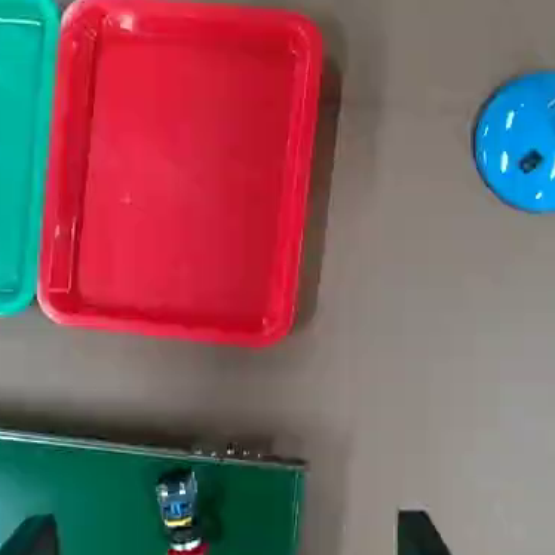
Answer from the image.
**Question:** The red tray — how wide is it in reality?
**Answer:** 260 millimetres

